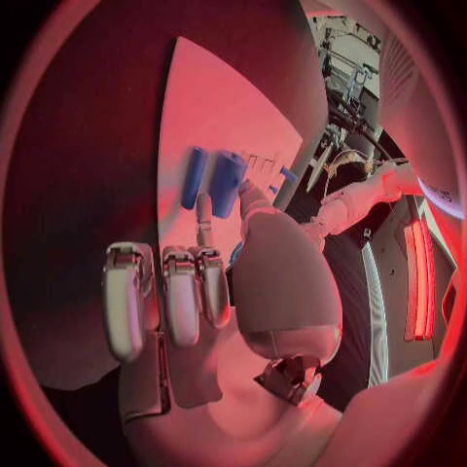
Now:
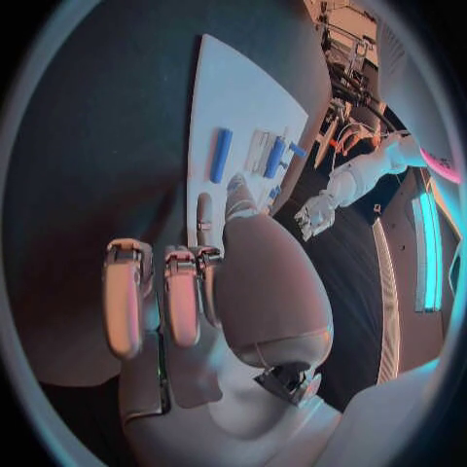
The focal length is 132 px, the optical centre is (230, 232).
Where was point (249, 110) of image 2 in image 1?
[232, 128]
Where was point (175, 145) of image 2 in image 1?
[138, 165]
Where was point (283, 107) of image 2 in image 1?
[274, 128]
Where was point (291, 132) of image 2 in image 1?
[282, 156]
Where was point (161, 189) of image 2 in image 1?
[124, 212]
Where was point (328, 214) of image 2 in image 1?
[318, 241]
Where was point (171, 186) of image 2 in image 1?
[136, 209]
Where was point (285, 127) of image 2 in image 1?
[276, 150]
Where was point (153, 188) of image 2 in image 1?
[114, 211]
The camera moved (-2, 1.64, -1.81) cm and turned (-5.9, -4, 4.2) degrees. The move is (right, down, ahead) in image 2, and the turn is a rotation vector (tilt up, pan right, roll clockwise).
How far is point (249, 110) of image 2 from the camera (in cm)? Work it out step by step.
Same point in image 1: (232, 128)
Lens distortion: too large to triangulate
Estimated depth ≈ 13.7 cm
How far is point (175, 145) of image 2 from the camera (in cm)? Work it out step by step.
Same point in image 1: (138, 165)
Lens distortion: too large to triangulate
Estimated depth ≈ 10.1 cm
